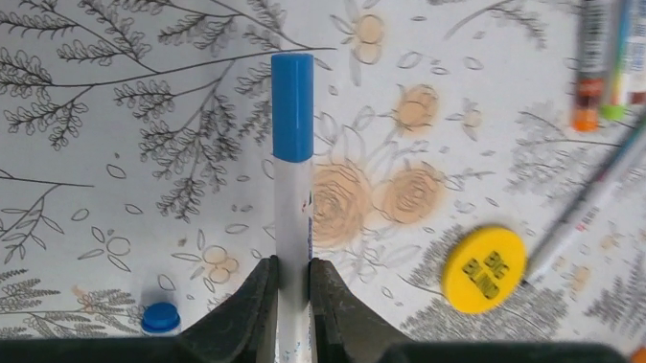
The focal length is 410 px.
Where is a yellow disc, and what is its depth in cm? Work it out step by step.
Pixel: (484, 267)
Opposite edges: (450, 303), (518, 235)
Span in pixels = √((518 - 450)² + (303 - 235)²) = 96 px
True span ≈ 5.0 cm
Distance = focal length · true span / span in pixels = 410 · 5.0 / 96 = 21.4 cm
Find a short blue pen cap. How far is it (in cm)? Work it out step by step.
Pixel: (292, 64)
Opposite edges: (292, 54), (292, 162)
Span in pixels = 162 - 54 = 108 px
True span ≈ 3.0 cm
Distance = focal length · true span / span in pixels = 410 · 3.0 / 108 = 11.4 cm
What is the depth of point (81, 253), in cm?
15.3
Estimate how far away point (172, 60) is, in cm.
13.9
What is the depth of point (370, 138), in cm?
17.2
